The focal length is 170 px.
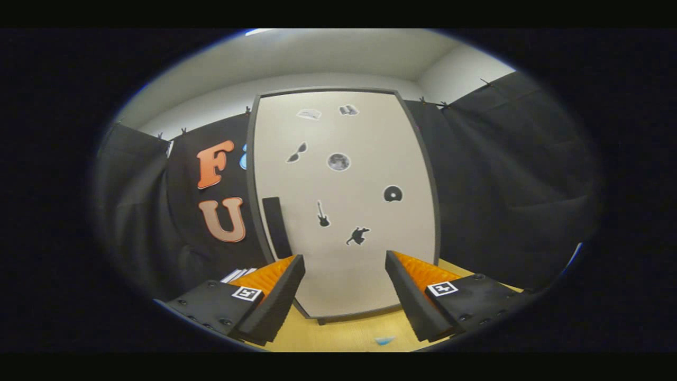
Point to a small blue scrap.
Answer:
(385, 340)

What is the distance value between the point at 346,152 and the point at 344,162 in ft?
0.09

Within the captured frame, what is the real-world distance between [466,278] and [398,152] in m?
0.34

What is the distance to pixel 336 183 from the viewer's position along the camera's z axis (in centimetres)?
34.4

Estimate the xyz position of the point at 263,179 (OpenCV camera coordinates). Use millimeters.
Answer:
(-161, -43, 328)

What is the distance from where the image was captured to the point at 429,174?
1.213ft

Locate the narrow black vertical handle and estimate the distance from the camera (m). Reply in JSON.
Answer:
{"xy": [277, 226], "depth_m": 0.303}

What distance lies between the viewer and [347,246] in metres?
0.34

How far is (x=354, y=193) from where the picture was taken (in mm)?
347

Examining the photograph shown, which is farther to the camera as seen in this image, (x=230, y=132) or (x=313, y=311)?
(x=230, y=132)

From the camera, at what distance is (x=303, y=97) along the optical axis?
35.9cm

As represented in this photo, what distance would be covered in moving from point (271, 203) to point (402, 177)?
0.28 m

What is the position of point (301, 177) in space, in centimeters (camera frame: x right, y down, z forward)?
(-8.2, -4.7, 33.6)

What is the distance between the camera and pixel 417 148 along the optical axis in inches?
14.74

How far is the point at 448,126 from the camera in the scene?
1.11m

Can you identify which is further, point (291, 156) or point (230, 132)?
point (230, 132)

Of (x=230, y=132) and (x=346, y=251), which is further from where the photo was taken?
(x=230, y=132)

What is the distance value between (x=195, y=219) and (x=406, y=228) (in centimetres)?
109.2

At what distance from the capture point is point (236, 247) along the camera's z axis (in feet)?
2.59

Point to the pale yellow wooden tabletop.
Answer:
(348,333)
